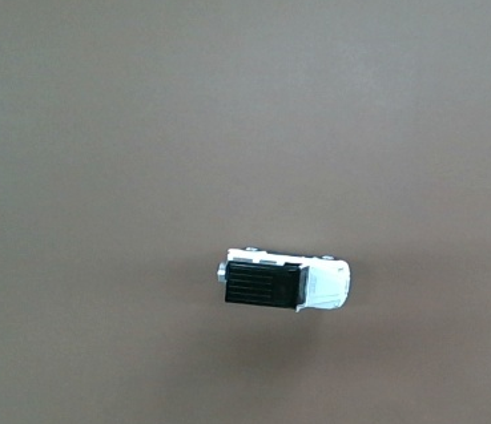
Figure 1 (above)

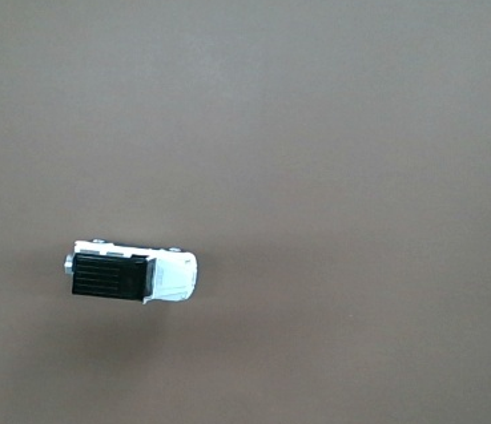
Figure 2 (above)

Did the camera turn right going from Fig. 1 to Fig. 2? yes
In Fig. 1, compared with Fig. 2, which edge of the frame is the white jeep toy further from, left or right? left
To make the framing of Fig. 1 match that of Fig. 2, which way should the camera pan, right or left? right
